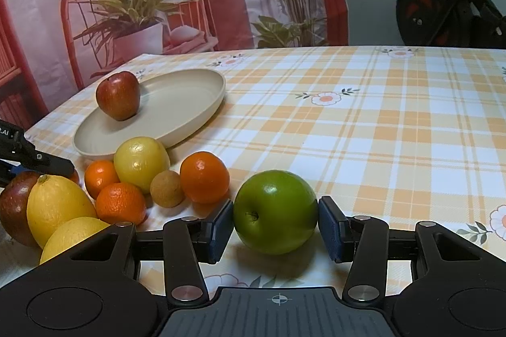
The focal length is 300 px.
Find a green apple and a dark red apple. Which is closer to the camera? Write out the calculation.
Green apple: pixel (275, 205), depth ≈ 12.4 cm
Dark red apple: pixel (119, 92), depth ≈ 32.4 cm
Depths: 12.4 < 32.4
Closer to the camera: green apple
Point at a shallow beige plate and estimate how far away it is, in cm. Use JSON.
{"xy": [179, 101], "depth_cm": 36.2}
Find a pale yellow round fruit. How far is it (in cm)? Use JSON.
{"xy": [78, 228], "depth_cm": 13.3}
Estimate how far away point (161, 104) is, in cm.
36.9
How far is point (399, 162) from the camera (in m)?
0.206
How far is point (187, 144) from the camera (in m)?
0.286
